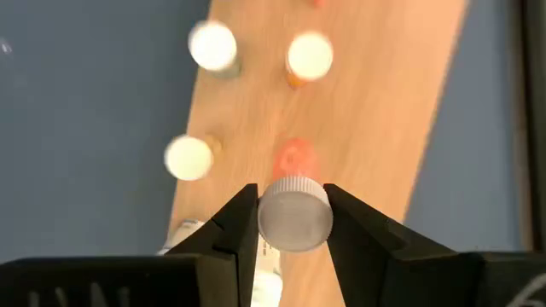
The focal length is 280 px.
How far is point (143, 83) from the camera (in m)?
0.260
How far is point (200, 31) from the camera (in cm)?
15.8
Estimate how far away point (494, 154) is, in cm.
27.7
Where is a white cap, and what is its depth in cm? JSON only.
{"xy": [294, 209], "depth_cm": 8.9}
